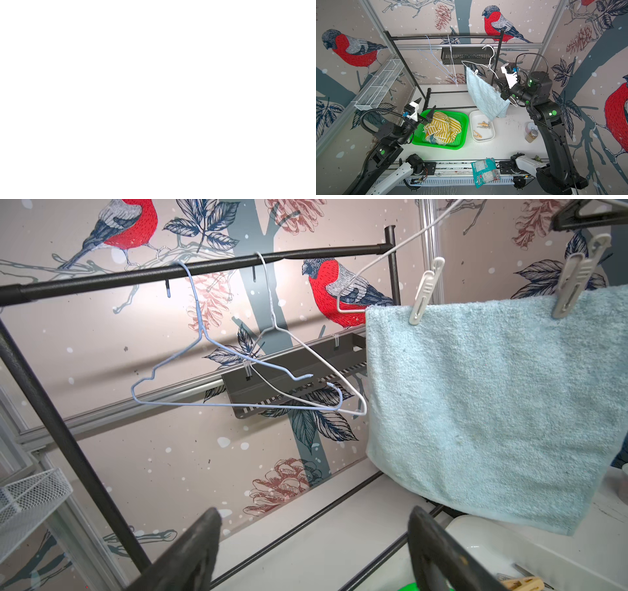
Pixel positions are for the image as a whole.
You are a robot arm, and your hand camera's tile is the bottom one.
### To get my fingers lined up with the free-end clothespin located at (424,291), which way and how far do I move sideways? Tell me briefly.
Roughly 13.1 centimeters to the right.

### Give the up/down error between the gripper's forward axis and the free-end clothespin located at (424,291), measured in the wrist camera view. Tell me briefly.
A correction of 6.9 centimeters up.

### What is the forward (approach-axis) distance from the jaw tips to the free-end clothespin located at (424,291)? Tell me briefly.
I'd say 21.8 centimeters.

